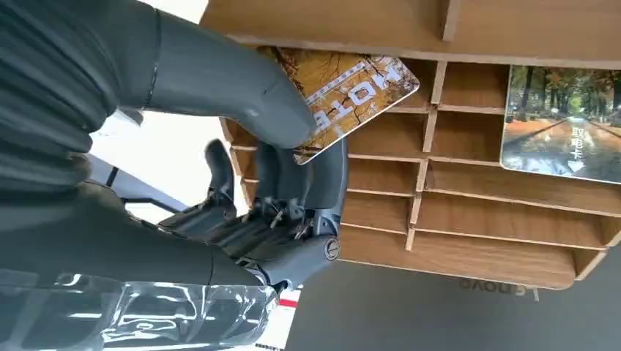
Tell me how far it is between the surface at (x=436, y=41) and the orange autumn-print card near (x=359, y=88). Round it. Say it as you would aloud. three centimetres
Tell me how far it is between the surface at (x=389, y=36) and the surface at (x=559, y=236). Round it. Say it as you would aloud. fourteen centimetres
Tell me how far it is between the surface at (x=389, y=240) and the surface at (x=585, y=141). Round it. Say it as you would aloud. twelve centimetres
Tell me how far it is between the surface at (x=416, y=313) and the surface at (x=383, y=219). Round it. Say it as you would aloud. thirteen centimetres
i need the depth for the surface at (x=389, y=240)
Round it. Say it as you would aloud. twenty-one centimetres
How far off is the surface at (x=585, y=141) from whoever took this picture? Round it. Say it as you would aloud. twelve centimetres
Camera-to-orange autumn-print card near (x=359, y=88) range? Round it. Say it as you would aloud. twelve centimetres
